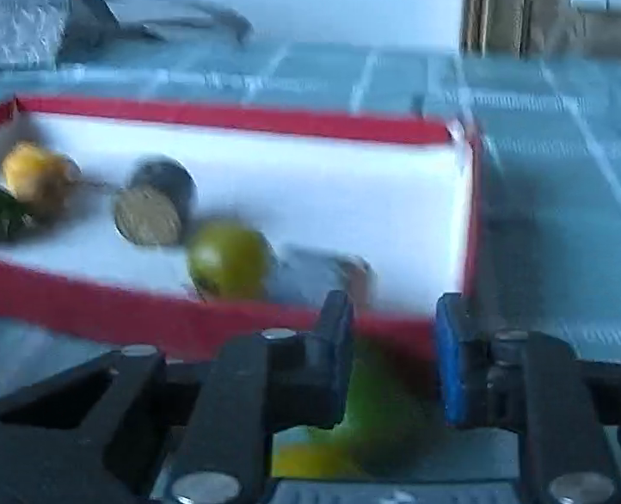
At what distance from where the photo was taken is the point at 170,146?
0.394m

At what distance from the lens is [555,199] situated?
0.347 m

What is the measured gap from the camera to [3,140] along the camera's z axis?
15.95 inches

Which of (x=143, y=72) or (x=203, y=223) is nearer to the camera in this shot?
(x=203, y=223)

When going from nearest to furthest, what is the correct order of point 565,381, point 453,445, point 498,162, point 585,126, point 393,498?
point 393,498, point 565,381, point 453,445, point 498,162, point 585,126

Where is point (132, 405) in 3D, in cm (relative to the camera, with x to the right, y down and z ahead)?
(-2.3, 2.0, 7.9)

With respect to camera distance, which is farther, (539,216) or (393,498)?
(539,216)

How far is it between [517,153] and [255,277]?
0.782 ft

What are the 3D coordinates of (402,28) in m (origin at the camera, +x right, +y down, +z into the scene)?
(0.113, -0.278, 0.762)

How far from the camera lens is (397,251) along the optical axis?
0.299m

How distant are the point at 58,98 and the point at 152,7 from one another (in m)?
0.338

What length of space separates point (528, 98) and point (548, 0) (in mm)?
258

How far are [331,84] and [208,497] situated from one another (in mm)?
511

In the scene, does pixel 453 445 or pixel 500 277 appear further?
pixel 500 277

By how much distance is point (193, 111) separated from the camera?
1.279 feet

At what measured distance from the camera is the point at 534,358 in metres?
0.090

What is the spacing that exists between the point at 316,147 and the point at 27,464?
0.326 metres

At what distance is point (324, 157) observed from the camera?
1.225 ft

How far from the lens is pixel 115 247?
0.303 m

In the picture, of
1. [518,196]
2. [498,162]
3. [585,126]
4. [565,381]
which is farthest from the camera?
[585,126]

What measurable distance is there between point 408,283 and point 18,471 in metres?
0.227

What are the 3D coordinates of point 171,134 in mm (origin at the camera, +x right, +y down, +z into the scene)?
(-89, -72, 395)

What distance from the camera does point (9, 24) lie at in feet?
1.883
